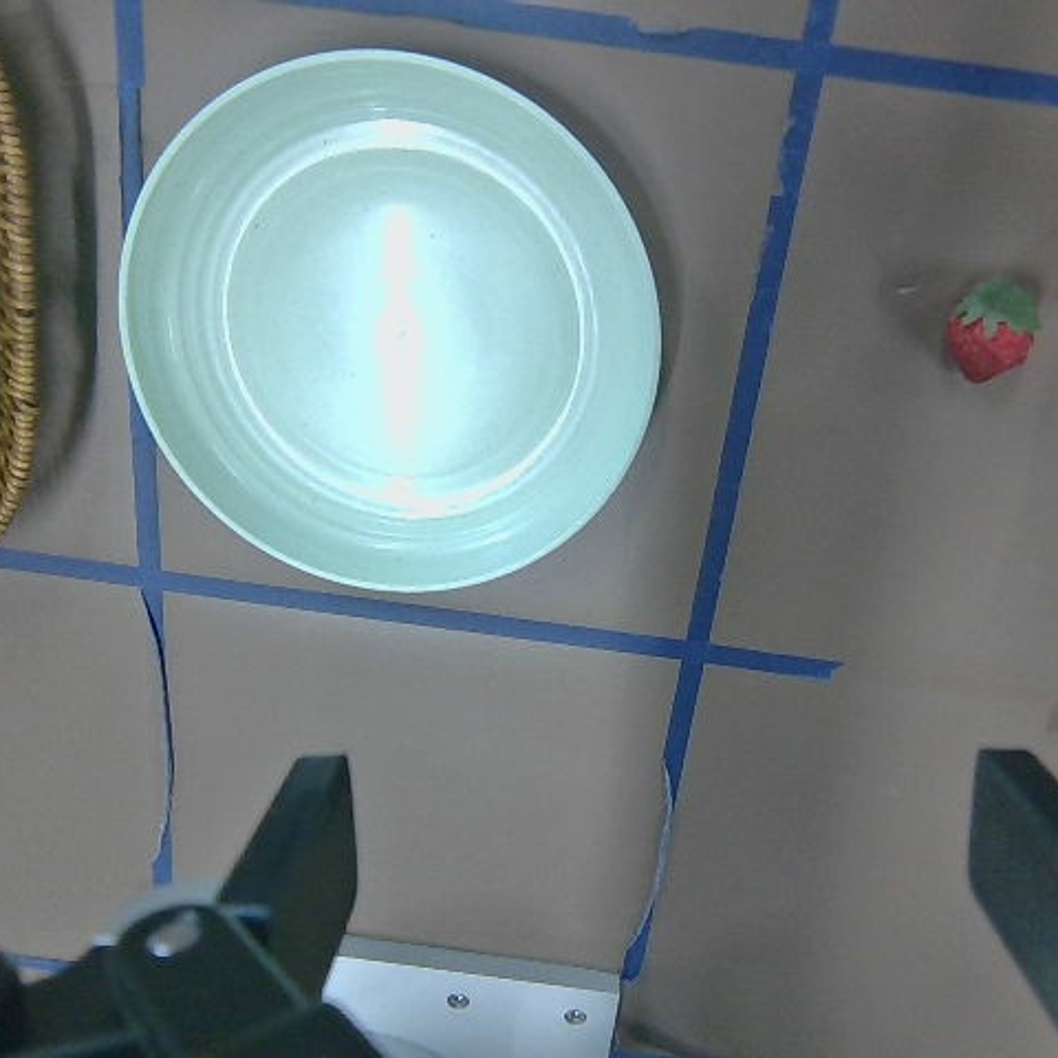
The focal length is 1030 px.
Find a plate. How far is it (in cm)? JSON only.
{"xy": [389, 320], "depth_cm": 38.5}
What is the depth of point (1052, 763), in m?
0.457
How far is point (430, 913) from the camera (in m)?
0.511
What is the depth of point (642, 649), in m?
0.445
